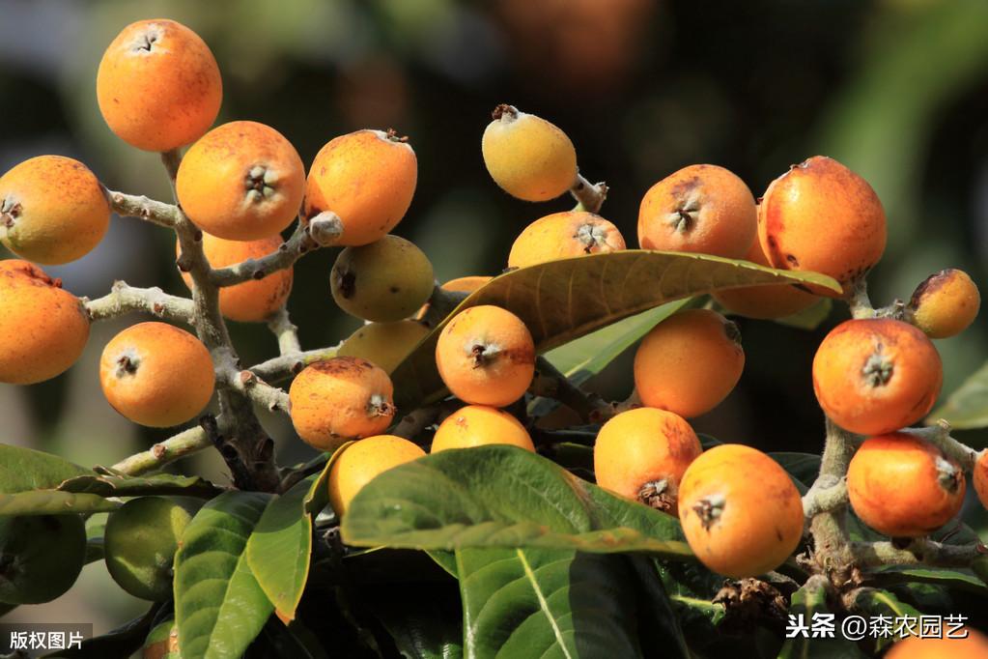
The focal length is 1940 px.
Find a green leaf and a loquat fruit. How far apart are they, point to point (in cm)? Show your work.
Green leaf: pixel (589, 301), depth ~ 54.1 cm
Loquat fruit: pixel (822, 221), depth ~ 52.3 cm
Gap across the image ~ 6.5 cm
Depth gap = 54.1 - 52.3 = 1.8 cm
Distance = sqrt(gap across the image**2 + depth gap**2) = sqrt(6.5**2 + 1.8**2) = 6.7 cm
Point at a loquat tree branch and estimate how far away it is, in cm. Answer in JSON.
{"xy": [217, 342], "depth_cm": 55.8}
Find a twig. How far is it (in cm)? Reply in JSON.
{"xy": [285, 253], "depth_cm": 54.7}
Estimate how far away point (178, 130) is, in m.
0.541
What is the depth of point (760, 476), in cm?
48.0
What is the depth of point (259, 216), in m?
0.528
